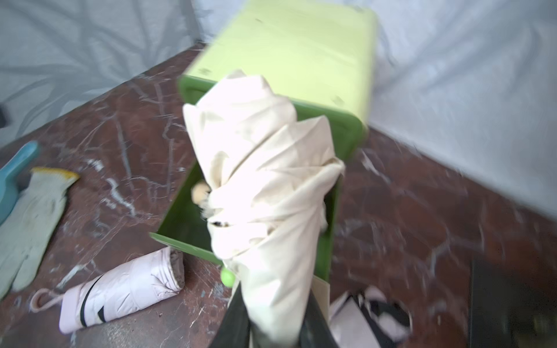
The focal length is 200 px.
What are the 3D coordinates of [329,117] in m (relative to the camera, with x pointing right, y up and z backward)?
(0.052, 0.049, -0.177)

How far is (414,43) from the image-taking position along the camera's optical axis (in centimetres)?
36.0

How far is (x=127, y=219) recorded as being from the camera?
1.177ft

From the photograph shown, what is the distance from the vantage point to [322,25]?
23.8 centimetres

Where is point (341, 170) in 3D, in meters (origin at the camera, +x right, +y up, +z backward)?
(0.026, 0.002, -0.074)

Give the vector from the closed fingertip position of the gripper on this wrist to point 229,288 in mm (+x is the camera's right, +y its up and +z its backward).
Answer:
(-66, -111, -205)

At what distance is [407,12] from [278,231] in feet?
1.51

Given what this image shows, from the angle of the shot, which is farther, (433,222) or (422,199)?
(422,199)

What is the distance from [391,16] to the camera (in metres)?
0.36

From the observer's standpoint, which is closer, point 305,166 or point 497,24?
point 305,166

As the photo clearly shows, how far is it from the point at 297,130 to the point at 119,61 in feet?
2.53

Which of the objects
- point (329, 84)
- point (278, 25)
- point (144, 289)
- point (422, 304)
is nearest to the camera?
point (329, 84)

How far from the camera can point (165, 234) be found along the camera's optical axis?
0.757 feet

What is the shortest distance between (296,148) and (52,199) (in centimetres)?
52.3

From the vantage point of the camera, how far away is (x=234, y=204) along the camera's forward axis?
2.66 inches

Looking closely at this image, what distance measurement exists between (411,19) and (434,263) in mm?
391

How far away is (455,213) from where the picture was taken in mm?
360

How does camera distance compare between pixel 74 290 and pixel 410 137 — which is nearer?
pixel 74 290

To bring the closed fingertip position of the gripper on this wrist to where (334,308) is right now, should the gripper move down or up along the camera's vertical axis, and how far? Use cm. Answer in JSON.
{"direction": "down", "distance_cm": 11.6}

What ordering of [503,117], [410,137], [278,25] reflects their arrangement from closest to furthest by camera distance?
[278,25]
[503,117]
[410,137]

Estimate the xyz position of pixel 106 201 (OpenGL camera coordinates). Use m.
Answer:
(-0.318, -0.047, -0.376)

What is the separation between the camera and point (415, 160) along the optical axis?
42.0 centimetres

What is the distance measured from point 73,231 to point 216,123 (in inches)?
17.53

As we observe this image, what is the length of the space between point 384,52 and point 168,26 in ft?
2.17

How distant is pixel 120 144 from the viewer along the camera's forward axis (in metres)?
0.45

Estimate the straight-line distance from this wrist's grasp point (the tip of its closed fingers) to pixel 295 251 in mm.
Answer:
40

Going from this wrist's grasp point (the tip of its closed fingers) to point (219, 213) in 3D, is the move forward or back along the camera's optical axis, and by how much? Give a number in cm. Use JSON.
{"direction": "back", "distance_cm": 2.2}
